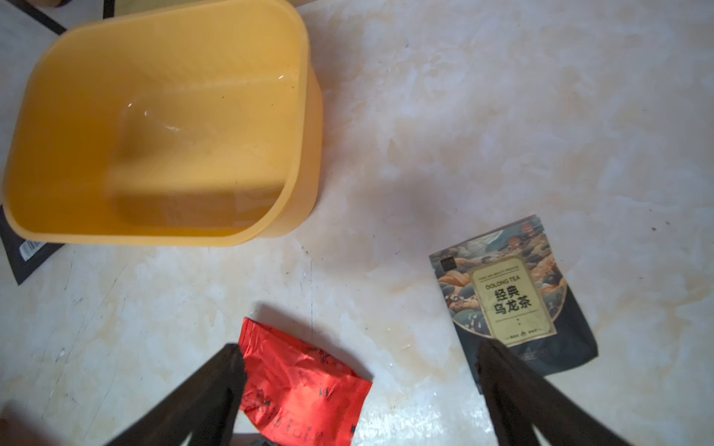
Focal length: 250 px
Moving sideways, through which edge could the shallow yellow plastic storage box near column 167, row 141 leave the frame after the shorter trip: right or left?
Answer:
left
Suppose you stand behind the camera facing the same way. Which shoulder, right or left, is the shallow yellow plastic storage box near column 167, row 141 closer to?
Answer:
left
